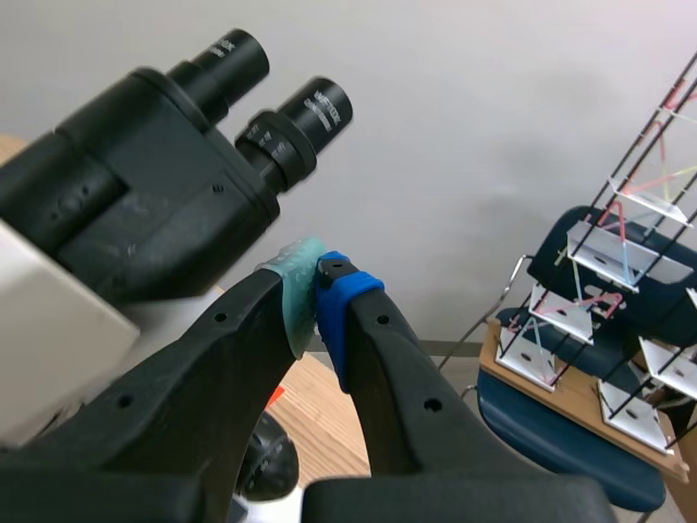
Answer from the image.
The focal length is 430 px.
please estimate depth for the dark blue chair near 566,437
Use a full sentence.
Answer: In this image, the depth of the dark blue chair near 566,437 is roughly 0.972 m.
Tell me which of the black binocular eyepieces near 294,125 and the surface at 577,371 is more distant from the lens. Use a full sentence.
Answer: For the black binocular eyepieces near 294,125 versus the surface at 577,371, the deeper object is the surface at 577,371.
From this vantage point, how far off is the surface at 636,448? Use a full sentence.
Answer: The distance between the lens and the surface at 636,448 is 0.980 m.
Check which of the surface at 361,239 and the surface at 44,308 is farther from the camera. Use a full sentence.
Answer: Between the surface at 44,308 and the surface at 361,239, the one that lies farther from the camera is the surface at 361,239.
Is the camera more than 2 m away from the surface at 508,120? Answer yes or no.
Answer: No.
Hey, which is nearer the camera, the surface at 117,183 or the surface at 518,94? Use a full sentence.
Answer: Of the surface at 117,183 and the surface at 518,94, nearest the camera position is the surface at 117,183.
dist the black binocular eyepieces near 294,125 to the dark blue chair near 566,437? Use a full sentence.
Answer: The direct distance between the black binocular eyepieces near 294,125 and the dark blue chair near 566,437 works out to 1.050 m.
